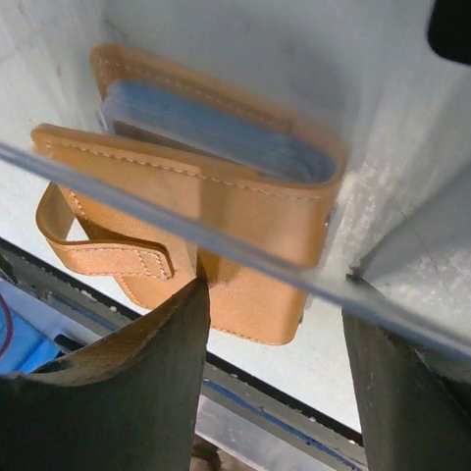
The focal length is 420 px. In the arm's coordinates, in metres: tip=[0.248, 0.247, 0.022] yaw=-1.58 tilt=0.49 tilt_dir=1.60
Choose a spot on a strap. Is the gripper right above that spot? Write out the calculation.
Strap: pixel (90, 257)
Spot straight below the gripper: (275, 285)
Offset right in the image ≈ -0.054 m
Offset up in the image ≈ 0.016 m
Image right, in the arm's axes = (cos(yaw), sin(yaw)) = (cos(-1.58), sin(-1.58)) = (-0.009, -1.000)
Image up, in the arm's axes = (-sin(yaw), cos(yaw)) = (1.000, -0.009)
Move = offset right × image right + offset up × image up = -0.054 × (-0.009, -1.000) + 0.016 × (1.000, -0.009) = (0.016, 0.054) m
Target = tip + move = (0.248, 0.247) + (0.016, 0.054) = (0.264, 0.301) m
Distance to move = √(0.016² + 0.054²) = 0.056 m
Lined up (within 0.02 m)? 0.056 ≥ 0.02, so no
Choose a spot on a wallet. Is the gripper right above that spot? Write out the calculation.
Wallet: pixel (202, 171)
Spot straight below the gripper: (275, 285)
Offset right in the image ≈ -0.013 m
Offset up in the image ≈ 0.060 m
Image right, in the arm's axes = (cos(yaw), sin(yaw)) = (cos(-1.58), sin(-1.58)) = (-0.009, -1.000)
Image up, in the arm's axes = (-sin(yaw), cos(yaw)) = (1.000, -0.009)
Move = offset right × image right + offset up × image up = -0.013 × (-0.009, -1.000) + 0.060 × (1.000, -0.009) = (0.060, 0.012) m
Target = tip + move = (0.248, 0.247) + (0.060, 0.012) = (0.308, 0.259) m
Distance to move = √(0.060² + 0.012²) = 0.061 m
Lined up (within 0.02 m)? 0.061 ≥ 0.02, so no
